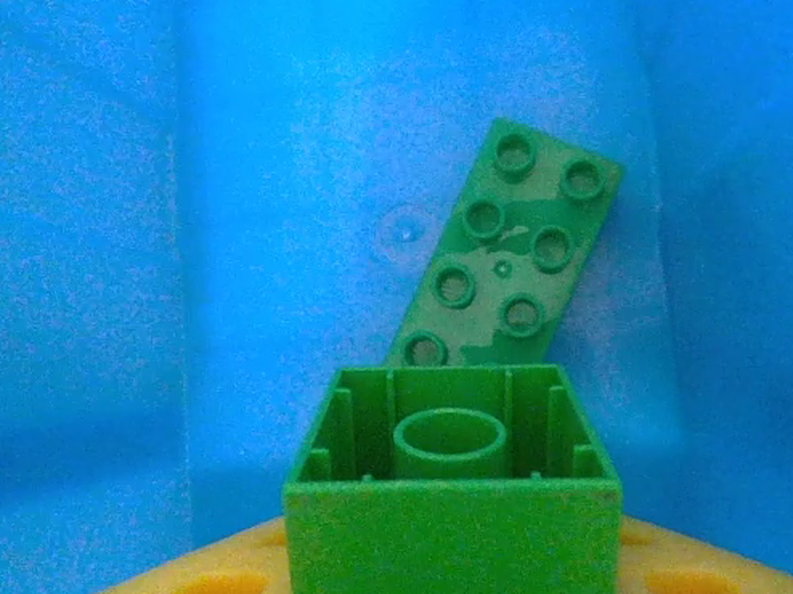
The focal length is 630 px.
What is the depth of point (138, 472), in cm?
14.5
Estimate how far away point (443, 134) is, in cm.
16.3
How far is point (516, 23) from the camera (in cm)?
16.3
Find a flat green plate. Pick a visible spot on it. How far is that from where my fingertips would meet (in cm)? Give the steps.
Where the fingertips would meet: at (453, 544), depth ≈ 9.3 cm
Flat green plate: at (506, 248), depth ≈ 14.2 cm
Ahead = object depth − fingertip depth = 14.2 − 9.3 = 4.9 cm
Right of the fingertips ≈ 1.2 cm
Down from the fingertips ≈ -4.8 cm
Total distance = √(ahead² + right² + down²) = √(4.9² + 1.2² + (-4.8)²) = 7.0 cm
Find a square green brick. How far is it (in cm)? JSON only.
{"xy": [451, 553], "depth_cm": 5.8}
